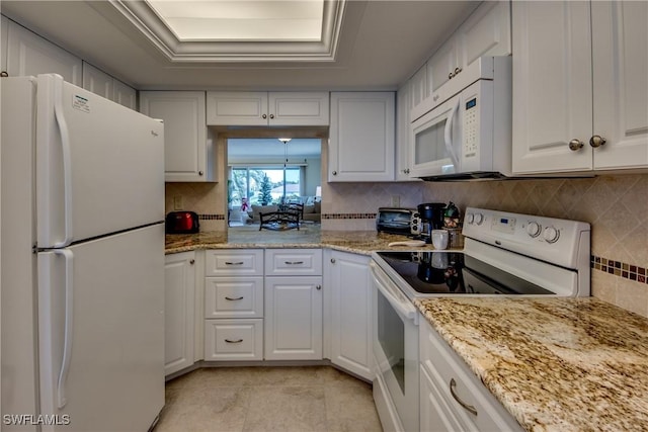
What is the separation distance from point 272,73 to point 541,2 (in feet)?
5.17

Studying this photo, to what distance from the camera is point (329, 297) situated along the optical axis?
89.2 inches

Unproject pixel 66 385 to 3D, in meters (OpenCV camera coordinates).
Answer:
(-0.84, 0.55, 1.08)

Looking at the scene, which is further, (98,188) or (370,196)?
(370,196)

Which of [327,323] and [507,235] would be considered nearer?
[507,235]

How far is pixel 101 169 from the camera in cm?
121

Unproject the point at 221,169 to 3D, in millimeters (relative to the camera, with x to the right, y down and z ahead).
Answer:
(-894, -405, 2900)

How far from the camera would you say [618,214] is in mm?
1051

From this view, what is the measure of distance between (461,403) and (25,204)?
4.39 ft

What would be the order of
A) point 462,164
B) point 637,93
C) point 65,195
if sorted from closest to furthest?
point 637,93, point 65,195, point 462,164

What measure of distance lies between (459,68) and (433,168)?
49 cm

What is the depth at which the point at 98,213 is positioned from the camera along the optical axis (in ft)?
3.95

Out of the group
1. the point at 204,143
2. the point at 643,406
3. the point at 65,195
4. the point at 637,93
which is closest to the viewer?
the point at 643,406

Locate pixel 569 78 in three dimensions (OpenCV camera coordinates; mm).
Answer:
(655, -367, 889)

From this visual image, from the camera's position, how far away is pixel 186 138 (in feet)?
8.23

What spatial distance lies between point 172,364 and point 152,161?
132 cm

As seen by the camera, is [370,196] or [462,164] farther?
[370,196]

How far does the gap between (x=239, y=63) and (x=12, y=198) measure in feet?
4.64

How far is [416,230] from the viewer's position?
2.35m

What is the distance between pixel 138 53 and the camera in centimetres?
191

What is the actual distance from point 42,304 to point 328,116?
6.70 feet

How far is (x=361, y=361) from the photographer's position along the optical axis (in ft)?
6.84

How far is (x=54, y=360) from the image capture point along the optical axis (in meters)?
1.05
